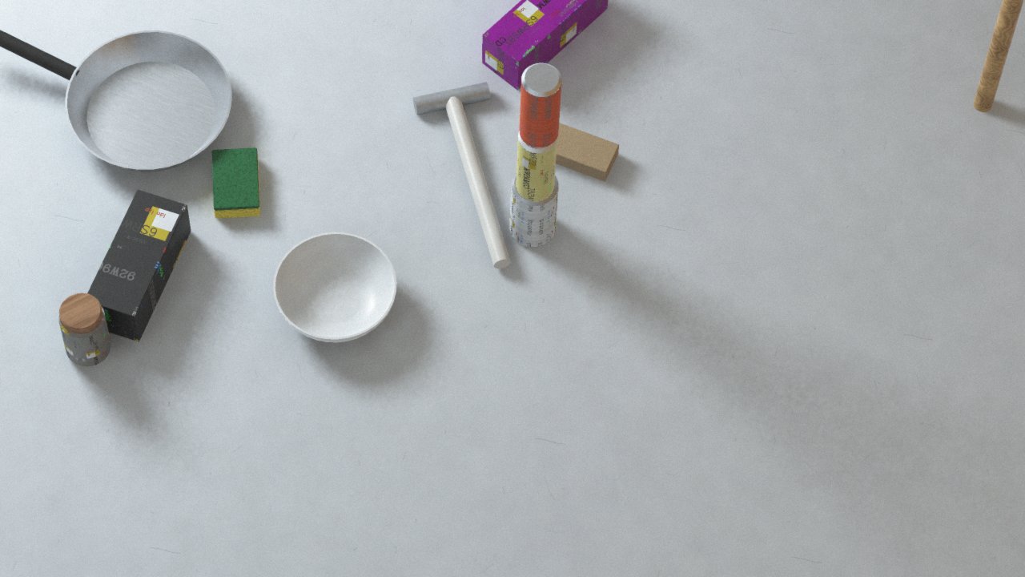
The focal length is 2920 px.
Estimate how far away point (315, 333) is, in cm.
405.3
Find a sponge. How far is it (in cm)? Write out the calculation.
Position in the image: (235, 183)
Edges: (213, 183), (258, 182)
Size in pixels = sqrt((258 - 213)**2 + (183 - 182)**2) = 45 px
Physical size ~ 6.4 cm
Distance = focal length * physical size / size in pixels = 2920 * 6.4 / 45 = 415.3 cm
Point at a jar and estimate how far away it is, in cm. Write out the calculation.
Position in the image: (84, 329)
Edges: (61, 334), (107, 324)
Size in pixels = sqrt((107 - 61)**2 + (334 - 324)**2) = 47 px
Physical size ~ 6.3 cm
Distance = focal length * physical size / size in pixels = 2920 * 6.3 / 47 = 391.4 cm
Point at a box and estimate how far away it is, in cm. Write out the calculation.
Position in the image: (140, 262)
Edges: (108, 328), (168, 199)
Size in pixels = sqrt((168 - 108)**2 + (328 - 199)**2) = 142 px
Physical size ~ 20.1 cm
Distance = focal length * physical size / size in pixels = 2920 * 20.1 / 142 = 413.3 cm
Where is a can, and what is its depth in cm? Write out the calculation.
Position in the image: (532, 217)
Edges: (510, 209), (556, 212)
Size in pixels = sqrt((556 - 510)**2 + (212 - 209)**2) = 46 px
Physical size ~ 6.5 cm
Distance = focal length * physical size / size in pixels = 2920 * 6.5 / 46 = 412.6 cm
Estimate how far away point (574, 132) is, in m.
4.214
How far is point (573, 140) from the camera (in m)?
4.207
